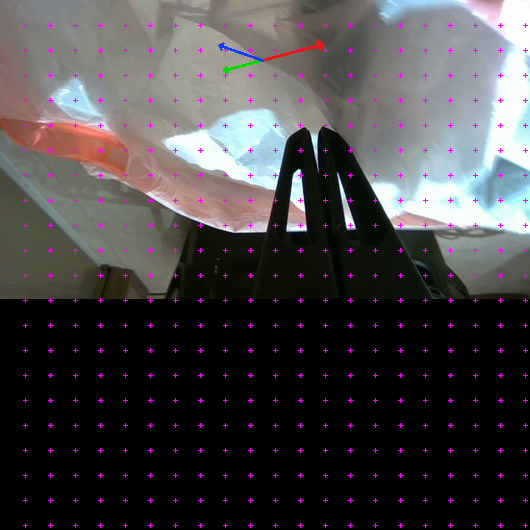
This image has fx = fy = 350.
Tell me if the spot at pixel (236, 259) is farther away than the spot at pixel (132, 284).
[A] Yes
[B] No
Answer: B
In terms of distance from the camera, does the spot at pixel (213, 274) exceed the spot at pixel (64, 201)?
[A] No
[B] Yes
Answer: A
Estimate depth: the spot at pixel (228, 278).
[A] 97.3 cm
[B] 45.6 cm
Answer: B
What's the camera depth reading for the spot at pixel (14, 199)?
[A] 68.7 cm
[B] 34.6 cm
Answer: A
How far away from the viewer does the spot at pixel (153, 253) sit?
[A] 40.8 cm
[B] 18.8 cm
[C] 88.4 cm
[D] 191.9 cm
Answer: C
